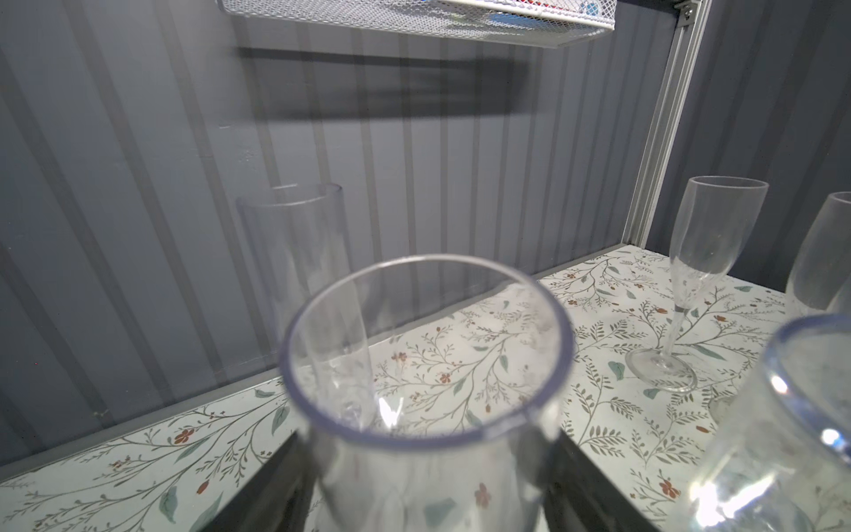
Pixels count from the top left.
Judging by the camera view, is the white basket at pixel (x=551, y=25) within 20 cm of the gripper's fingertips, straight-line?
no
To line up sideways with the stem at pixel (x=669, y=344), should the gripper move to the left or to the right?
right
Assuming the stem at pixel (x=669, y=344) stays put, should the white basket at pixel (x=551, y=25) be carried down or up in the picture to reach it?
down
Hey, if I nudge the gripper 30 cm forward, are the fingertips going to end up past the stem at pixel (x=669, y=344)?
yes
